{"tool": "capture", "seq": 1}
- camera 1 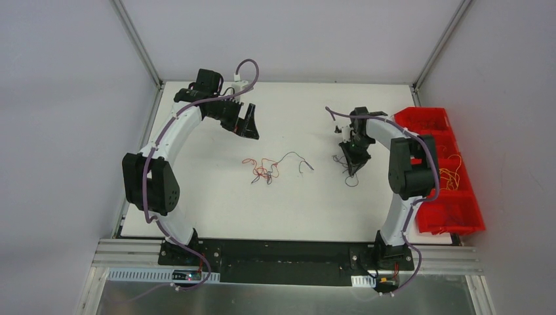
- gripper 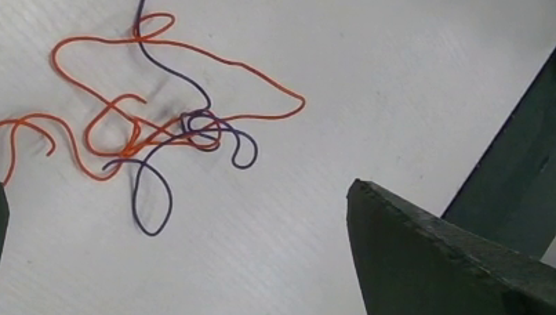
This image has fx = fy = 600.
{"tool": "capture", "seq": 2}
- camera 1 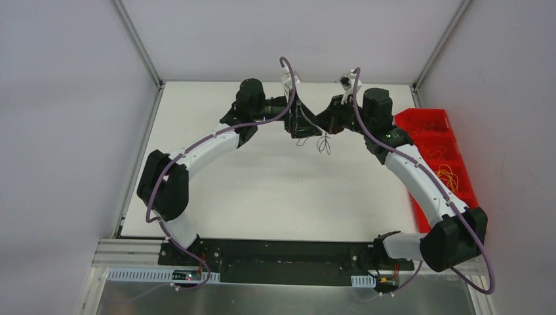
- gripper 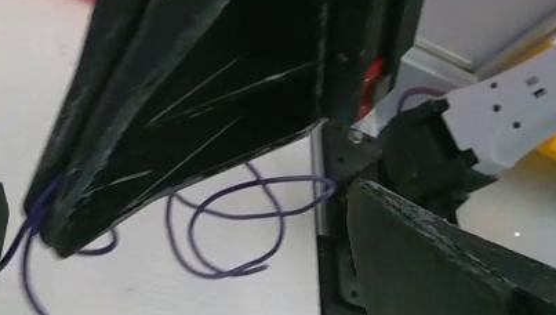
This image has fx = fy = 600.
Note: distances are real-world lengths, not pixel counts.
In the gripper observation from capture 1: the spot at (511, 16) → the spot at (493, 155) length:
10.8 cm
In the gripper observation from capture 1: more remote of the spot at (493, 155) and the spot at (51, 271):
The spot at (493, 155)
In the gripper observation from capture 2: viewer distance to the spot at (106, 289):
41.9 cm
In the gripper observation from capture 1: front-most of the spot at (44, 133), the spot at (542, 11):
The spot at (44, 133)
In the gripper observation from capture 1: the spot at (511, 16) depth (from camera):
48.4 cm
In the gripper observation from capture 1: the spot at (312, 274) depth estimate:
41.6 cm
